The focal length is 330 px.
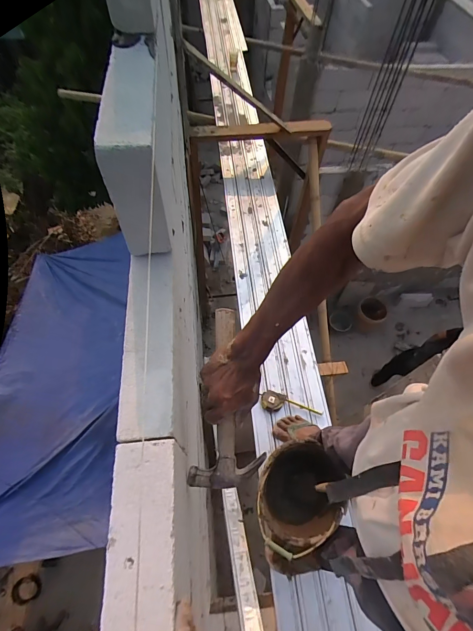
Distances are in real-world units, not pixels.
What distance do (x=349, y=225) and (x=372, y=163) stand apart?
2.27 meters

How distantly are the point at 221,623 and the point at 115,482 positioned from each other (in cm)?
103.5

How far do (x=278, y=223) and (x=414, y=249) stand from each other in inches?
71.98

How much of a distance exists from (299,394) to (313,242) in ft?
3.49

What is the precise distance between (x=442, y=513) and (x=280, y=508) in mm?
1038

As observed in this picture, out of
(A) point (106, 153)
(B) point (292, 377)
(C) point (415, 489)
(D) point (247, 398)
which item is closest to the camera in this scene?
(C) point (415, 489)

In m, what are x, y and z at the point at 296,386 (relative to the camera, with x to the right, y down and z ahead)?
(0.259, 0.304, 1.392)

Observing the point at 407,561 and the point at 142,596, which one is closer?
the point at 407,561

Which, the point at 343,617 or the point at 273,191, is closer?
the point at 343,617

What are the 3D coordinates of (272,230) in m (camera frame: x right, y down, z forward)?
(0.218, -0.516, 1.967)

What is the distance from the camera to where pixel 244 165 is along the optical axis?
2.48m

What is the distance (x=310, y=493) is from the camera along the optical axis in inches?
44.26

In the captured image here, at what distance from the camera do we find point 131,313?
1.719 ft

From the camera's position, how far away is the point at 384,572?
14.27 inches

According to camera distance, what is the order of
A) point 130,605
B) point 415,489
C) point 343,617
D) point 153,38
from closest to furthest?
1. point 415,489
2. point 130,605
3. point 153,38
4. point 343,617

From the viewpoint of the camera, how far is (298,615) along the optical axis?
1.01 meters

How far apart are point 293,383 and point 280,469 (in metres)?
0.37

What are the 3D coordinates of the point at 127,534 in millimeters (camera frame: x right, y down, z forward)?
(-125, 250, 372)

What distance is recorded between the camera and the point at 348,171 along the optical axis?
237.5 cm

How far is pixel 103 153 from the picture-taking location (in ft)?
1.41

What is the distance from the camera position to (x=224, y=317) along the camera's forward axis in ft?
1.86

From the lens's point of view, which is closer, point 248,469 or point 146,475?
point 146,475

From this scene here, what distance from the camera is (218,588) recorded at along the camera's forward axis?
3.682ft
